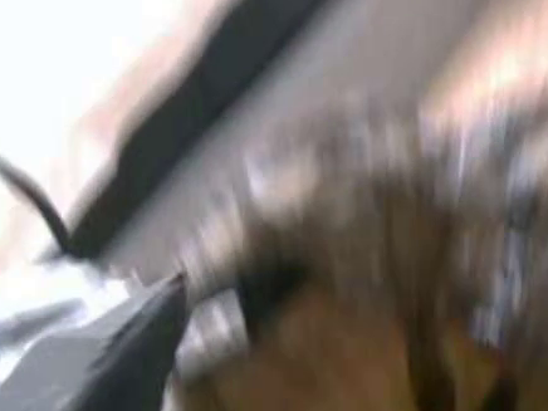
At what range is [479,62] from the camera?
823 mm

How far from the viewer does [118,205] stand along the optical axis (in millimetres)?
739

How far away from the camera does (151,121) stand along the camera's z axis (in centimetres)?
74.4

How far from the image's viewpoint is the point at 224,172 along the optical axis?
0.80 m

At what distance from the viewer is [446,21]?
2.961ft

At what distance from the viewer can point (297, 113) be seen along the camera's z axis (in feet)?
2.76

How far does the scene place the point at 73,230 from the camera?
71.6 cm

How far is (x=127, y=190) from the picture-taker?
741 mm

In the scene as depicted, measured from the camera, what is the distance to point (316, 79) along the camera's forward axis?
84.9 cm
